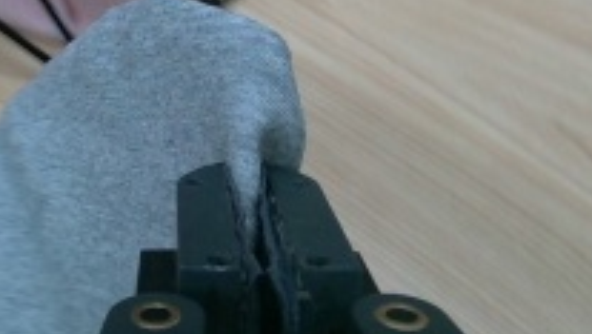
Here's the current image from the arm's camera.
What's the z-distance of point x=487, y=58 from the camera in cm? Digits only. 25.3
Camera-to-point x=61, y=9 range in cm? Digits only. 22.4
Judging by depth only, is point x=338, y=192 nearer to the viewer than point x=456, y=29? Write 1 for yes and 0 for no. 1
